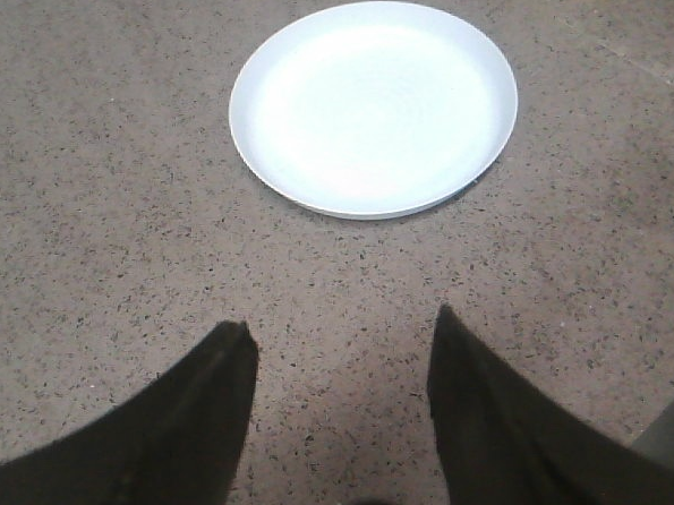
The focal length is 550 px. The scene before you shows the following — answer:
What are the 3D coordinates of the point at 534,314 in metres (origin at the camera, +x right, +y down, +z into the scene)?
(0.103, 0.032, 0.292)

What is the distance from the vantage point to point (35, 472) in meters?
0.067

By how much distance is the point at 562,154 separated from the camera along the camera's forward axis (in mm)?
341

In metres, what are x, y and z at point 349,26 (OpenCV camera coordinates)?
(0.009, -0.165, 0.402)

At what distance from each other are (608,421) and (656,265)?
3.62 inches

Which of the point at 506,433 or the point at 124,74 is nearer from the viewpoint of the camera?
the point at 506,433

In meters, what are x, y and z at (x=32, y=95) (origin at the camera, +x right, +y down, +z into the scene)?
(-0.226, -0.117, 0.415)

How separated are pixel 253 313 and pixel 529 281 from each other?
0.499 ft

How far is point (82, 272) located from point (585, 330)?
283mm

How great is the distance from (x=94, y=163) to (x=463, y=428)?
0.343 meters

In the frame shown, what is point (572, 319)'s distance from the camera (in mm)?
289

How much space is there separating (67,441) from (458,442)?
65mm

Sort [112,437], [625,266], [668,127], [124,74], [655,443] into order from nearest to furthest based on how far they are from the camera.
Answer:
1. [112,437]
2. [655,443]
3. [625,266]
4. [668,127]
5. [124,74]

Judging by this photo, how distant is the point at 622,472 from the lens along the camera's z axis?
6.9 centimetres

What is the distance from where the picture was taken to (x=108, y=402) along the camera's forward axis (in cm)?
29.1

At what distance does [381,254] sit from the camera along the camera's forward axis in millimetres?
319

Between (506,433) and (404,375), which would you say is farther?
(404,375)

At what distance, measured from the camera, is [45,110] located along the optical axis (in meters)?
0.406

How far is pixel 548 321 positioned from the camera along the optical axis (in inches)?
11.41

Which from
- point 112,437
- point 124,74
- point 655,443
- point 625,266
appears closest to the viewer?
point 112,437

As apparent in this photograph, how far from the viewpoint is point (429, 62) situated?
1.265ft

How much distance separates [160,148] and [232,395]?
303mm

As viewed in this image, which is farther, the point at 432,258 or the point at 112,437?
the point at 432,258
